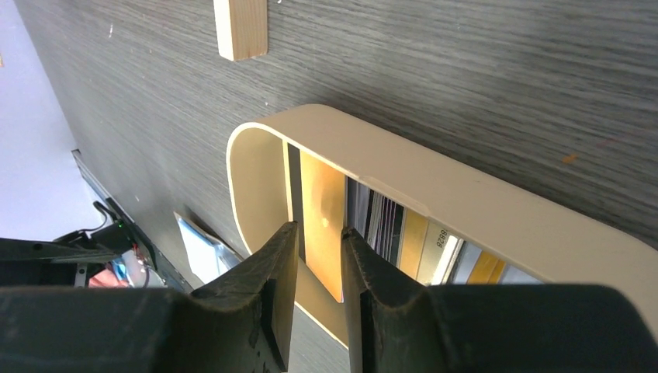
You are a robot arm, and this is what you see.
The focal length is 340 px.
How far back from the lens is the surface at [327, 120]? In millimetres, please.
147 millimetres
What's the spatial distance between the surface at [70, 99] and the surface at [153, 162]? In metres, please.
0.328 metres
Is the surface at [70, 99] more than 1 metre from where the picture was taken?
no
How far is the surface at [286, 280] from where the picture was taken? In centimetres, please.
11.5 centimetres
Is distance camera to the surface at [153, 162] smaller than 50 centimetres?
yes
